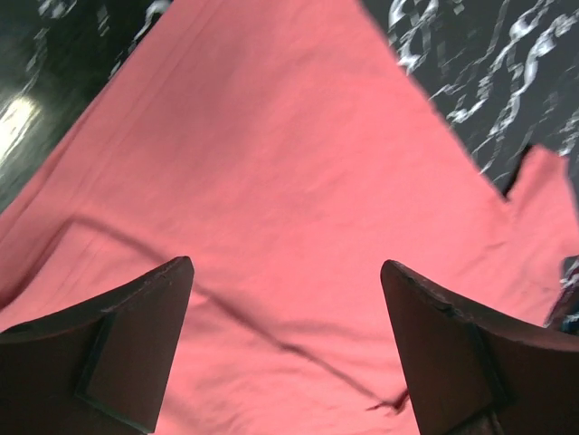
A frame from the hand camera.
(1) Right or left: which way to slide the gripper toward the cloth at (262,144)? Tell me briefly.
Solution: Left, I think.
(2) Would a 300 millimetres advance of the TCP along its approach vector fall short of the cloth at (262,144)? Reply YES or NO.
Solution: NO.
